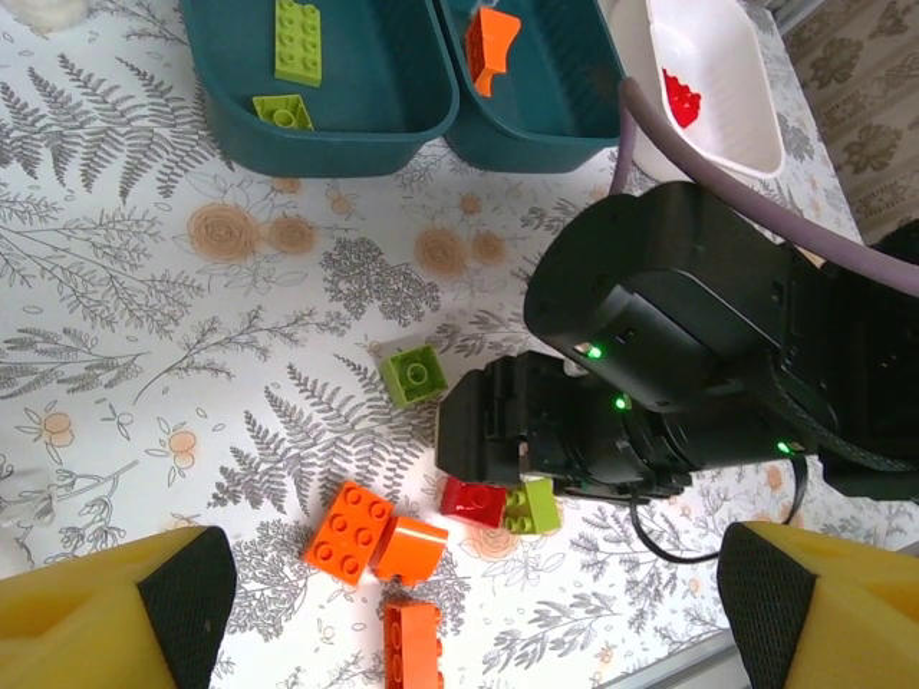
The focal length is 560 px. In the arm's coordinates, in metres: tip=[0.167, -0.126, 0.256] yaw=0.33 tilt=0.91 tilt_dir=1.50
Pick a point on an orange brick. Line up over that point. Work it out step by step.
Orange brick: pixel (342, 546)
Where the gripper would land: (265, 556)
Offset right in the image ≈ 0.037 m
Offset up in the image ≈ 0.005 m
Image right, in the arm's axes = (cos(yaw), sin(yaw)) = (cos(0.33), sin(0.33)) = (0.946, 0.324)
Image up, in the arm's axes = (-sin(yaw), cos(yaw)) = (-0.324, 0.946)
Move = offset right × image right + offset up × image up = 0.037 × (0.946, 0.324) + 0.005 × (-0.324, 0.946) = (0.033, 0.017) m
Goal = tip + move = (0.167, -0.126) + (0.033, 0.017) = (0.200, -0.109) m
Length of the move = √(0.033² + 0.017²) = 0.037 m
Already lined up (within 0.02 m)? 0.037 ≥ 0.02, so no
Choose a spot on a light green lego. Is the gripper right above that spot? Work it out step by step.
Light green lego: pixel (297, 29)
Where the gripper would land: (265, 556)
Offset right in the image ≈ -0.021 m (as if seen from straight overhead; perspective puts the point's pixel right of the landing spot)
Offset up in the image ≈ 0.354 m
Image right, in the arm's axes = (cos(yaw), sin(yaw)) = (cos(0.33), sin(0.33)) = (0.946, 0.324)
Image up, in the arm's axes = (-sin(yaw), cos(yaw)) = (-0.324, 0.946)
Move = offset right × image right + offset up × image up = -0.021 × (0.946, 0.324) + 0.354 × (-0.324, 0.946) = (-0.135, 0.328) m
Goal = tip + move = (0.167, -0.126) + (-0.135, 0.328) = (0.032, 0.202) m
Length of the move = √((-0.135)² + 0.328²) = 0.355 m
Lined up (within 0.02 m)? 0.355 ≥ 0.02, so no
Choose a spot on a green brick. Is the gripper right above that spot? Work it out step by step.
Green brick: pixel (412, 373)
Where the gripper would land: (265, 556)
Offset right in the image ≈ 0.076 m
Offset up in the image ≈ 0.109 m
Image right, in the arm's axes = (cos(yaw), sin(yaw)) = (cos(0.33), sin(0.33)) = (0.946, 0.324)
Image up, in the arm's axes = (-sin(yaw), cos(yaw)) = (-0.324, 0.946)
Move = offset right × image right + offset up × image up = 0.076 × (0.946, 0.324) + 0.109 × (-0.324, 0.946) = (0.037, 0.128) m
Goal = tip + move = (0.167, -0.126) + (0.037, 0.128) = (0.204, 0.002) m
Length of the move = √(0.037² + 0.128²) = 0.133 m
Lined up (within 0.02 m)? 0.133 ≥ 0.02, so no
